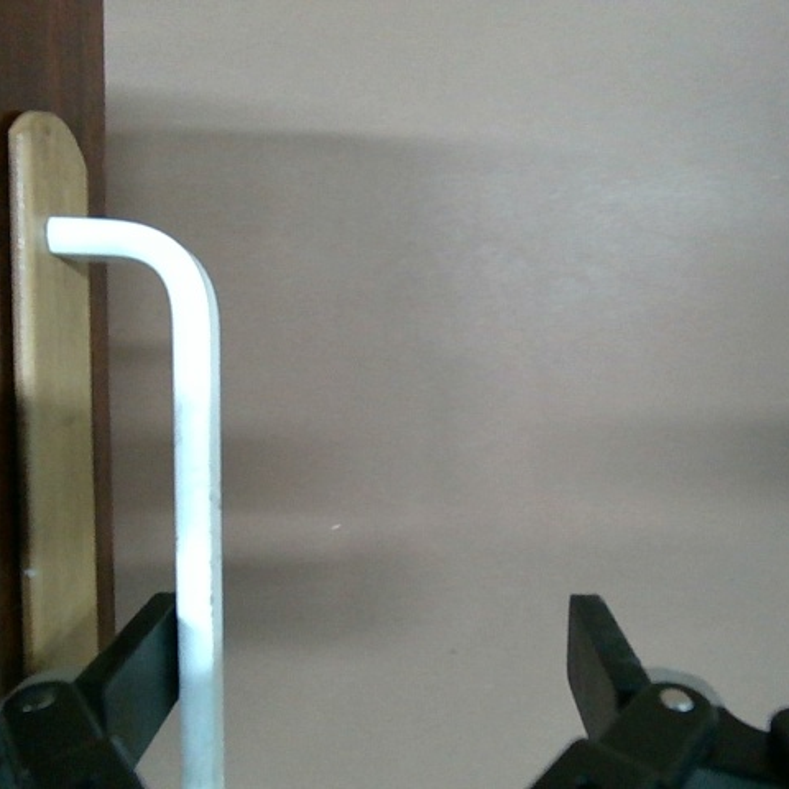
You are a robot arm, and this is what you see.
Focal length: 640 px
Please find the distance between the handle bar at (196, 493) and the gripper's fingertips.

Measured from the fingertips, the handle bar at (196, 493) is 0.067 m away.

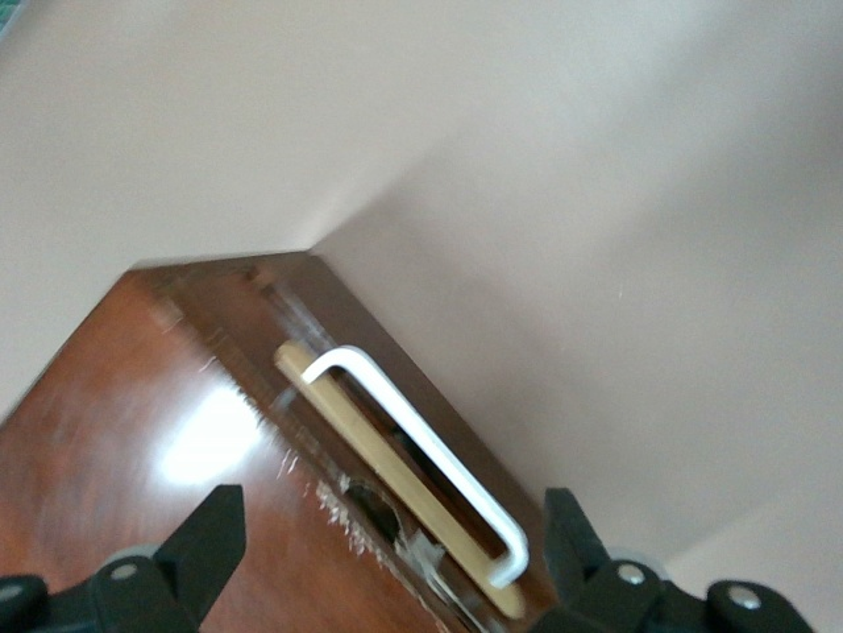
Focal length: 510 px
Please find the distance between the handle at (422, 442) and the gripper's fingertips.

Measured from the fingertips, the handle at (422, 442) is 0.126 m away.

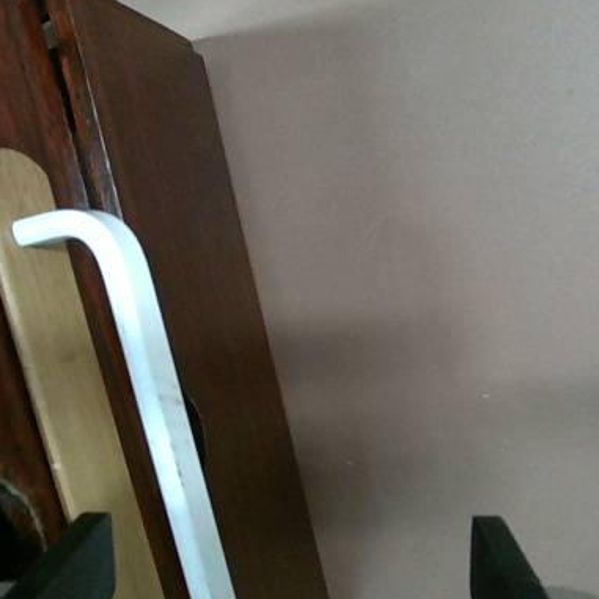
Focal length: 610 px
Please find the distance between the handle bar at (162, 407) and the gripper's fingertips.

Measured from the fingertips, the handle bar at (162, 407) is 0.053 m away.

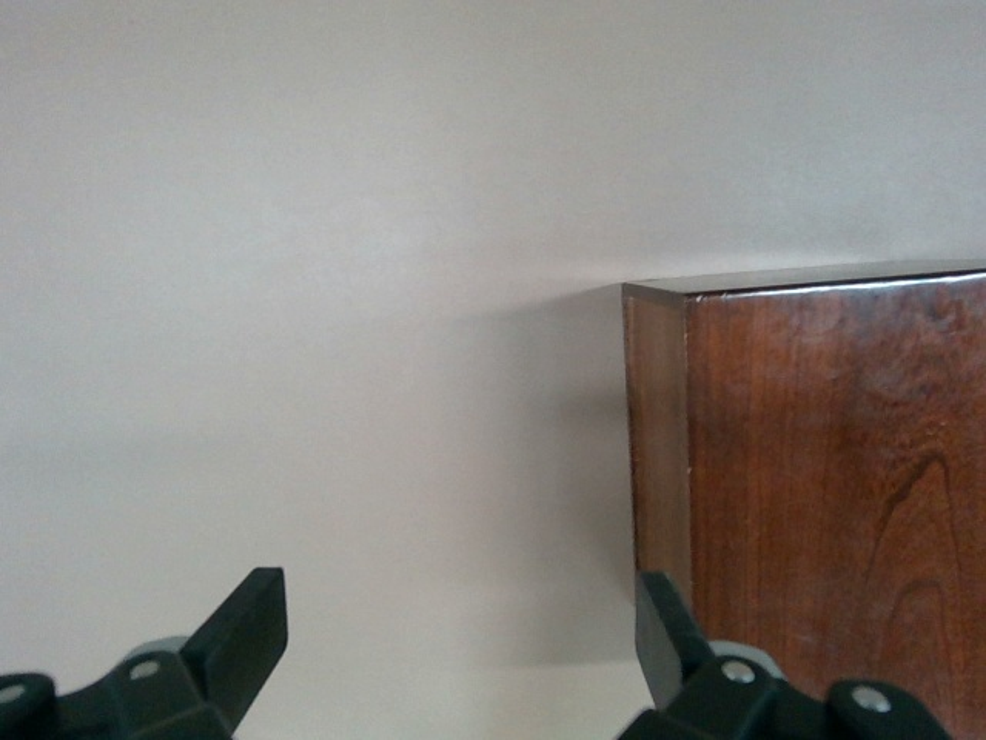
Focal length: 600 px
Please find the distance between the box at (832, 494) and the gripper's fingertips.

Measured from the fingertips, the box at (832, 494) is 0.319 m away.

